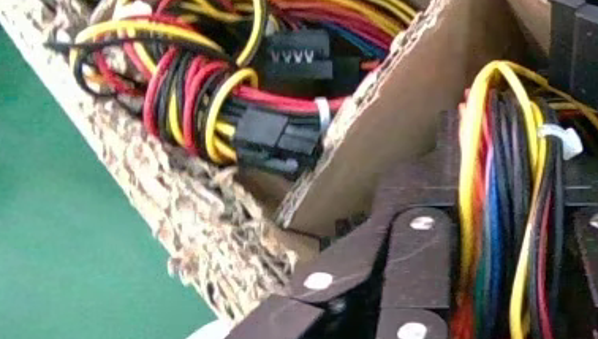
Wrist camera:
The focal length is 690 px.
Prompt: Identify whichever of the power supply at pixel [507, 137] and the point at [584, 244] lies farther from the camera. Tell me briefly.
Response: The power supply at pixel [507, 137] is farther.

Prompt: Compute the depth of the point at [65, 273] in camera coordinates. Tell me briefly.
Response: Maybe 152 cm.

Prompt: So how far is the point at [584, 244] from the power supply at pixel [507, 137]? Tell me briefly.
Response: Around 3 cm.

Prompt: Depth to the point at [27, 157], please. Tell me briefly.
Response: Depth: 165 cm.

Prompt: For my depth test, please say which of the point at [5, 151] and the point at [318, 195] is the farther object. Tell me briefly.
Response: The point at [5, 151] is deeper.

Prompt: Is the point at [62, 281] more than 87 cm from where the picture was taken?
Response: yes

